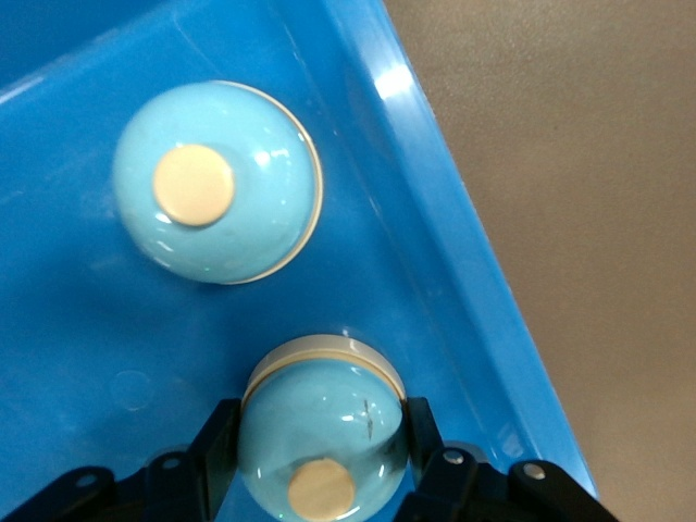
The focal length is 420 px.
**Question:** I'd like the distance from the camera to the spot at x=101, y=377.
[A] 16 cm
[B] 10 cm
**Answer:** A

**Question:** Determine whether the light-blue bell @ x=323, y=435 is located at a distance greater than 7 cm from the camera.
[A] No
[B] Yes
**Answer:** B

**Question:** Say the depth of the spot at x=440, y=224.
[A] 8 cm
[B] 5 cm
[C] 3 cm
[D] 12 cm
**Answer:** D

